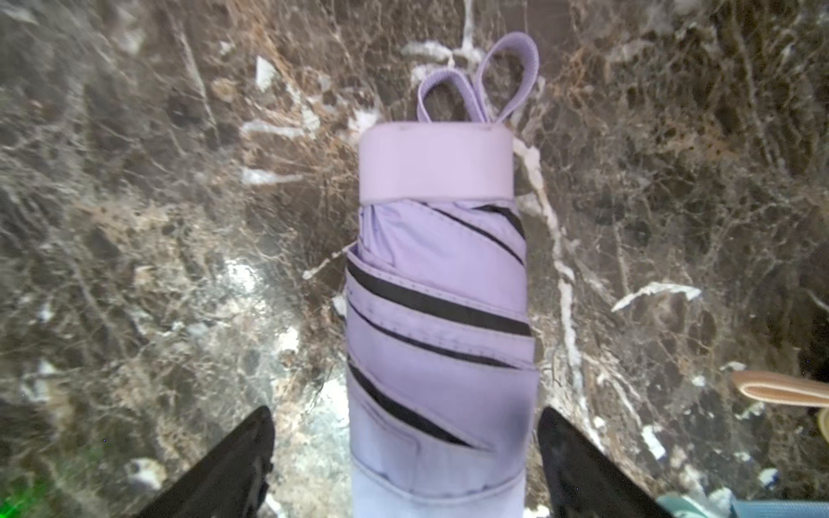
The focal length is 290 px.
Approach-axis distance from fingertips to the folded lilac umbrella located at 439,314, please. 0.9 cm
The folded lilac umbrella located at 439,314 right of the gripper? yes
